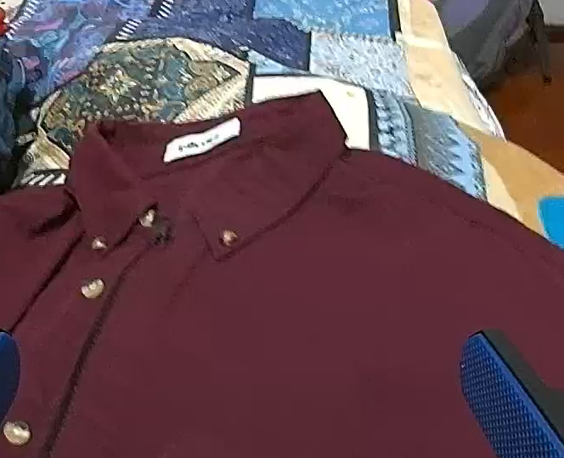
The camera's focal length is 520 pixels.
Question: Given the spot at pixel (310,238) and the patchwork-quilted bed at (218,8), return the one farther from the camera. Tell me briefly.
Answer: the patchwork-quilted bed at (218,8)

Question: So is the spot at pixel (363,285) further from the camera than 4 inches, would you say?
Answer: Yes

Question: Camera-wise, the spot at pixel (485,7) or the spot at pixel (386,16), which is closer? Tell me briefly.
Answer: Going with the spot at pixel (386,16).

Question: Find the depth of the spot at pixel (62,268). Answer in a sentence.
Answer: Its depth is about 12.2 inches.

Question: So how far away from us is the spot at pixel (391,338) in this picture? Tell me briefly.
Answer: Close to 9.2 inches.

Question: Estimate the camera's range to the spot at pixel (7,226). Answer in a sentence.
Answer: That's 13.7 inches.

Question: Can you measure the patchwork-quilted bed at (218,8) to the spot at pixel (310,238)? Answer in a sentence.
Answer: That's roughly 19.0 inches.

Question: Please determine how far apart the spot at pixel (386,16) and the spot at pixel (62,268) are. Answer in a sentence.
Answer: The distance is about 23.1 inches.

